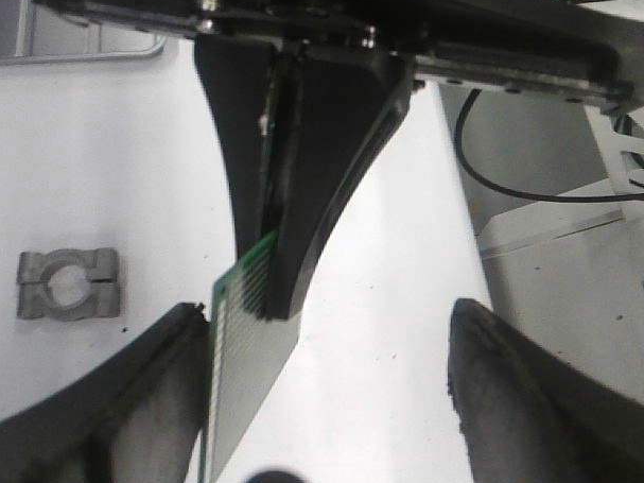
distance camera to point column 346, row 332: 30.7 centimeters
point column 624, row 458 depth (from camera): 6.5 centimeters
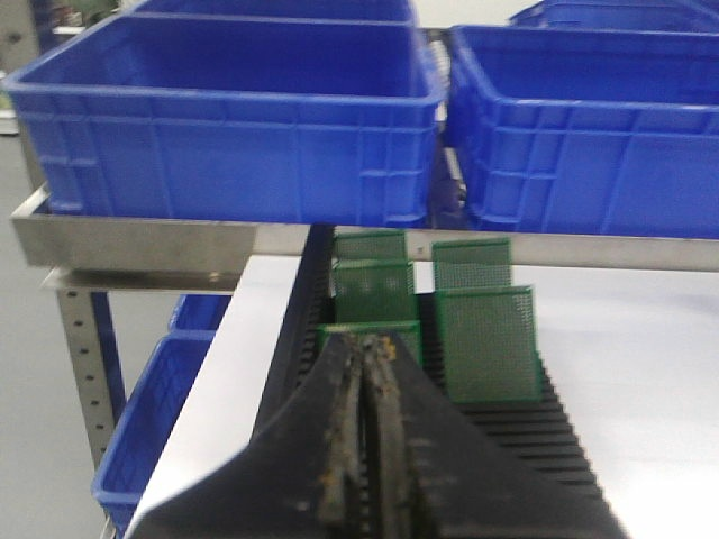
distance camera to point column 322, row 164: 56.9 centimeters
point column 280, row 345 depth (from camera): 30.1 centimeters
